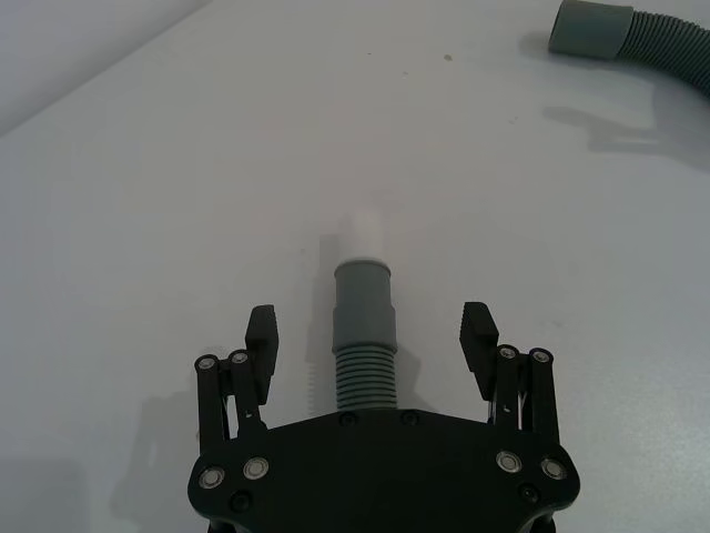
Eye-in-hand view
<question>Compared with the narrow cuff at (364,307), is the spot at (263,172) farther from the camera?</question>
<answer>Yes.</answer>
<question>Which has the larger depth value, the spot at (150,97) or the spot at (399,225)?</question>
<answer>The spot at (150,97).</answer>
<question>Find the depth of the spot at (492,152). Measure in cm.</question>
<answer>25.2 centimetres.</answer>
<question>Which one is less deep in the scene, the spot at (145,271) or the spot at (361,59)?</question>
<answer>The spot at (145,271).</answer>
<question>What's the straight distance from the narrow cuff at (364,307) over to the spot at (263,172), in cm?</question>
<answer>11.8 centimetres.</answer>
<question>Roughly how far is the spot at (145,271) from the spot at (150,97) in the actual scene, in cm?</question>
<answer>13.2 centimetres.</answer>
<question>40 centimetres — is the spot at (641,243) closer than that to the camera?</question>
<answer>Yes.</answer>
